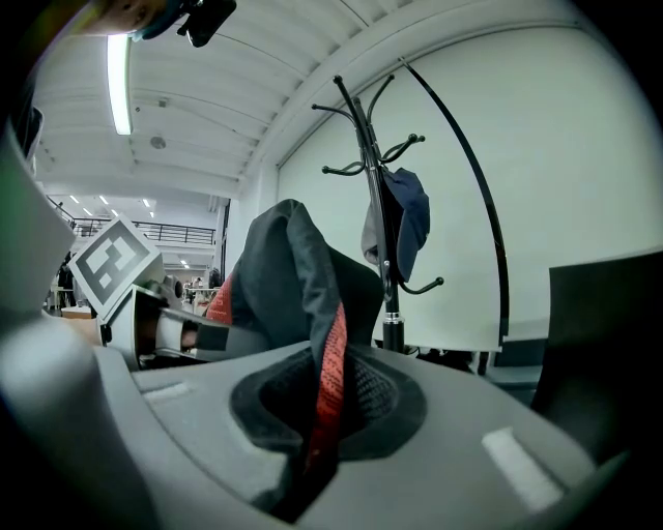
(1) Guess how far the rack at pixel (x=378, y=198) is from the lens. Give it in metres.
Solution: The rack at pixel (x=378, y=198) sits about 0.347 m away.
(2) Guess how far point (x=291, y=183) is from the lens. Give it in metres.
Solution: Point (x=291, y=183) sits about 1.505 m away.
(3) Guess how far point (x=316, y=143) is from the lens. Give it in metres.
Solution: Point (x=316, y=143) sits about 1.241 m away.
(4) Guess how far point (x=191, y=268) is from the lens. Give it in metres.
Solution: Point (x=191, y=268) sits about 5.534 m away.
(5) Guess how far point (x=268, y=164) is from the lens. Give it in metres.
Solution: Point (x=268, y=164) sits about 1.708 m away.
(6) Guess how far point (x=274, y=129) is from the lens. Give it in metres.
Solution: Point (x=274, y=129) sits about 1.325 m away.
